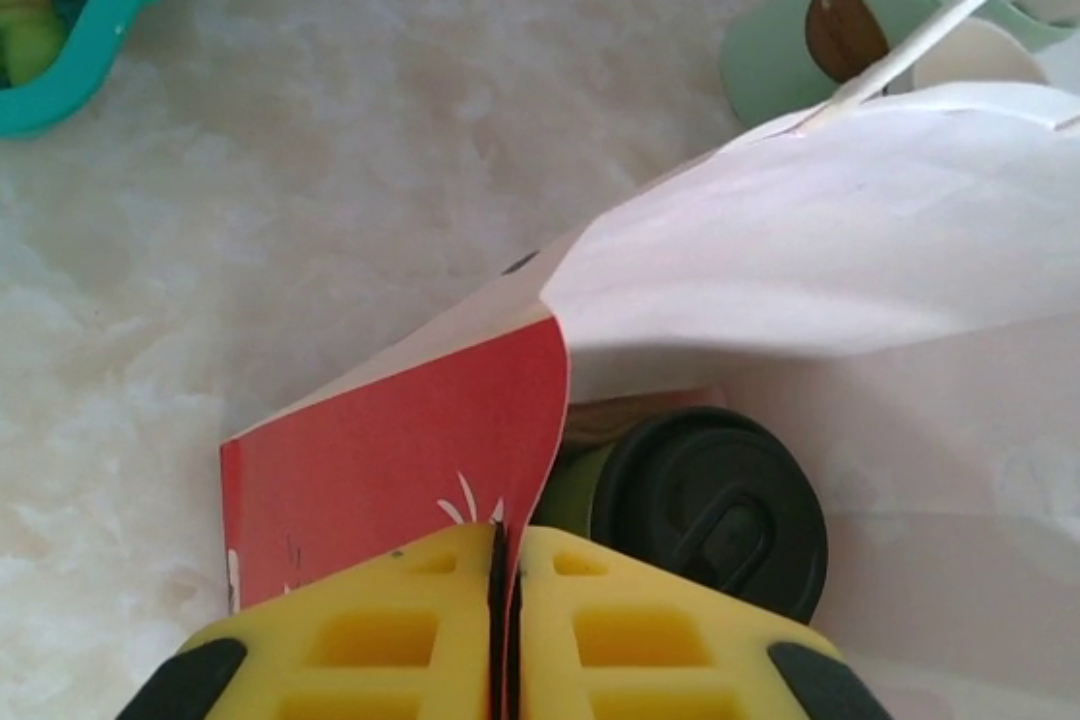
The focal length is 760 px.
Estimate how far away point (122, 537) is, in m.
0.293
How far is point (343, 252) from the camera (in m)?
0.352
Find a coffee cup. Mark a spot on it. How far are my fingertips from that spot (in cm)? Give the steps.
Where the fingertips would meet: at (508, 561), depth ~ 9.4 cm
Coffee cup: at (709, 500), depth ~ 24.5 cm
Forward = object depth - fingertip depth = 24.5 - 9.4 = 15.1 cm
Right of the fingertips ~ 6.6 cm
Down from the fingertips ~ 3.6 cm
Total distance = sqrt(forward**2 + right**2 + down**2) = sqrt(15.1**2 + 6.6**2 + 3.6**2) = 16.9 cm
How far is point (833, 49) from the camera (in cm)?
38.9
